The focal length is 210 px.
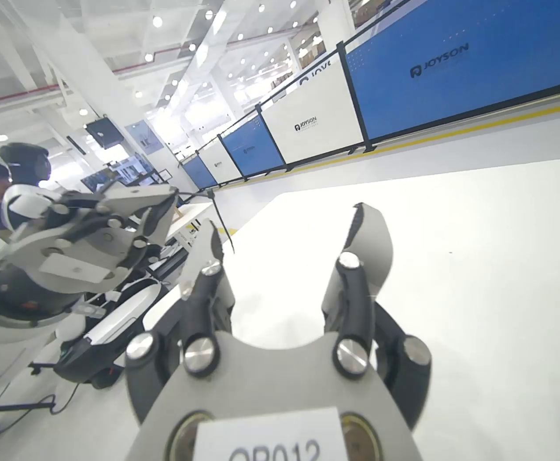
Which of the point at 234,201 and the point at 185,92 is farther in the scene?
the point at 185,92

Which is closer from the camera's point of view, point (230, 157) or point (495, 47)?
point (495, 47)

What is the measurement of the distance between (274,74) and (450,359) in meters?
7.38

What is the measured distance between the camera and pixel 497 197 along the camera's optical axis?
0.943ft

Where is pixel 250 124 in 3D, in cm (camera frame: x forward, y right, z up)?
(315.2, -46.3, 174.9)

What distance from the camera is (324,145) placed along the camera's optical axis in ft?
8.84

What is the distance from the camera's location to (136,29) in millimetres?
4166

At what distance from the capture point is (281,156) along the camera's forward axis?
128.12 inches

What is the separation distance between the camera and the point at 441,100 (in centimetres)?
172.4

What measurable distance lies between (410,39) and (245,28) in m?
5.69

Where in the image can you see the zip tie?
(225, 228)

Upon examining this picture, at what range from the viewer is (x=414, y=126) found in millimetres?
1978

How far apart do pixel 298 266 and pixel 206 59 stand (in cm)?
702.2

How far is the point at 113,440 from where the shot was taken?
1.12 metres

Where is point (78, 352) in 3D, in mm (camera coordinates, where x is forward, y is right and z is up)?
(1314, -1292, -778)

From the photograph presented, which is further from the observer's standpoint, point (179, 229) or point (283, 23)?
point (283, 23)

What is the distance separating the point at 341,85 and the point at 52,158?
602.7 cm

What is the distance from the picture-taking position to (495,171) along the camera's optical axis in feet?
1.06
